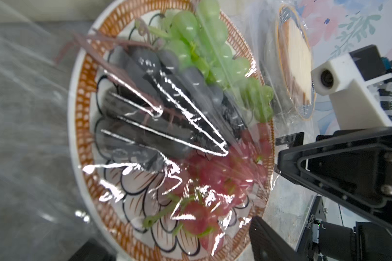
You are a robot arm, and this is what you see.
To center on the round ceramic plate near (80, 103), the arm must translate left.
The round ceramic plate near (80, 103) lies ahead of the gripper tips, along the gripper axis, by 0.008 m.
